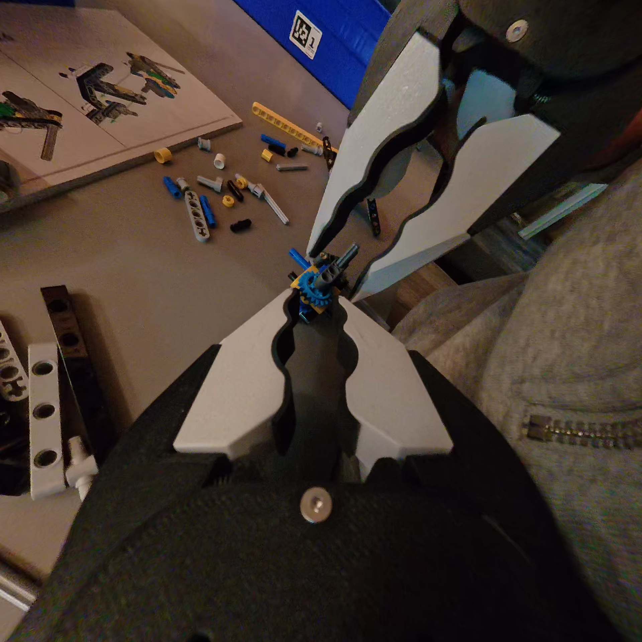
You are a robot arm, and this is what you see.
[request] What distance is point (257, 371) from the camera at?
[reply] 3 inches.
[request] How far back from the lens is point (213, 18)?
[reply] 12 inches.
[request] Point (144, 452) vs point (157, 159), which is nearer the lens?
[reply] Point (144, 452).
